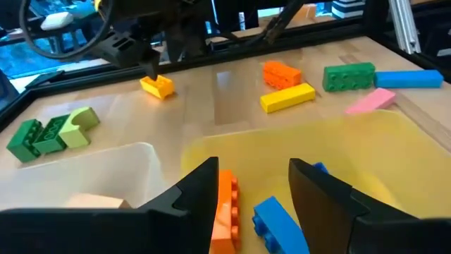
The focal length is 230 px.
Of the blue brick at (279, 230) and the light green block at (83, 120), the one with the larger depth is the light green block.
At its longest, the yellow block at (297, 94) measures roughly 7.7 cm.
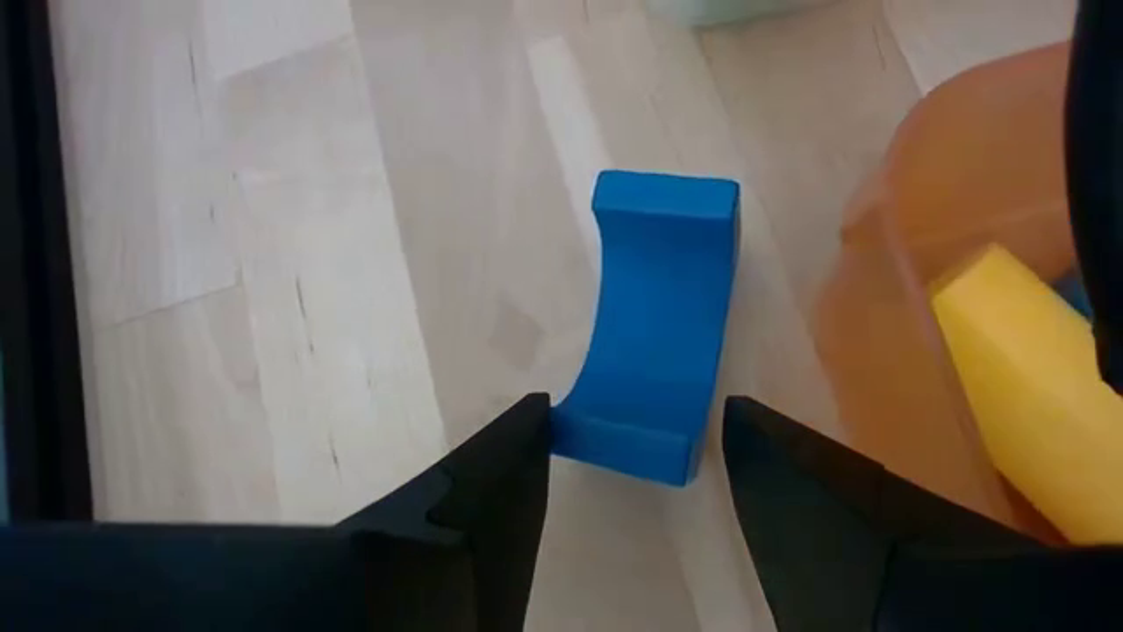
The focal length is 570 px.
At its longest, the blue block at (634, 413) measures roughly 5.5 cm.
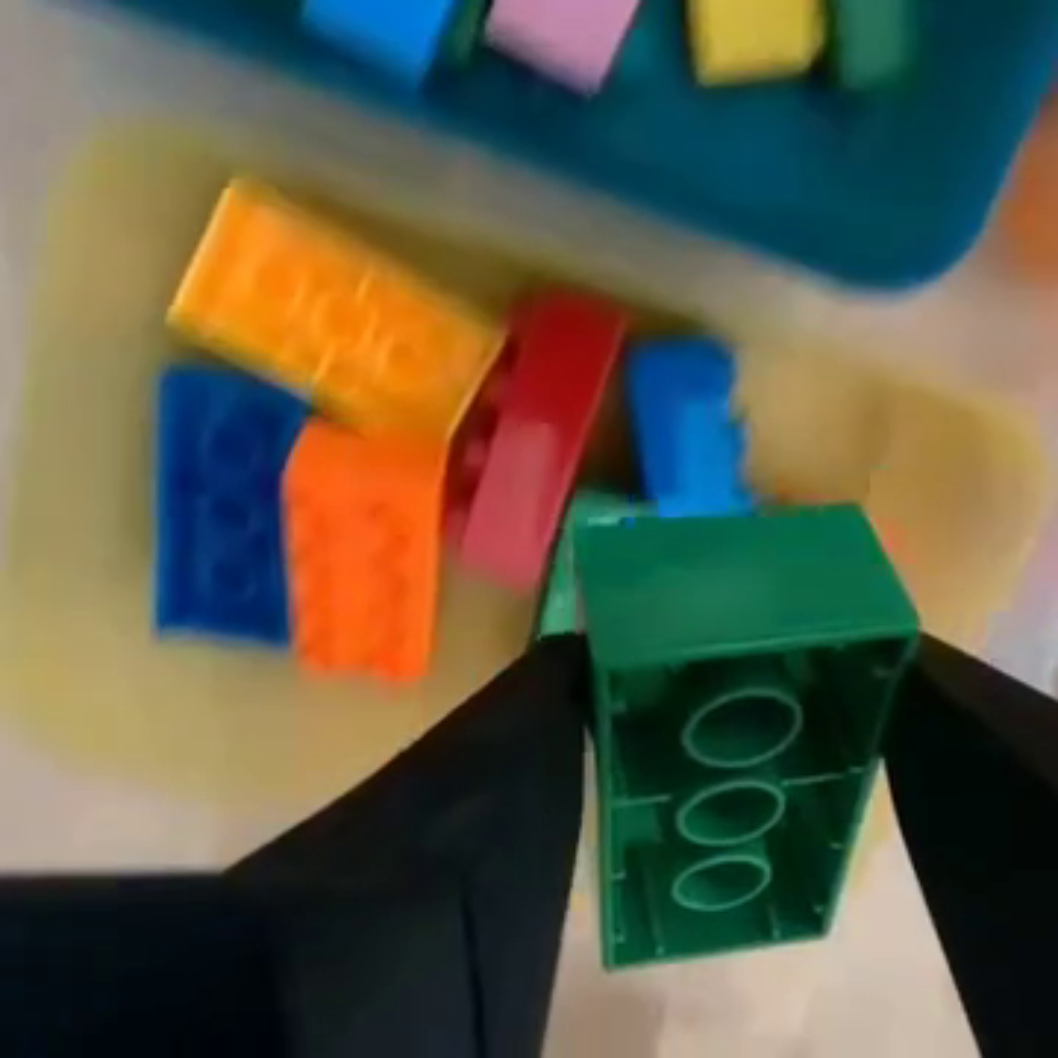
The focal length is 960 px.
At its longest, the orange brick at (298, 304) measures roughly 6.3 cm.
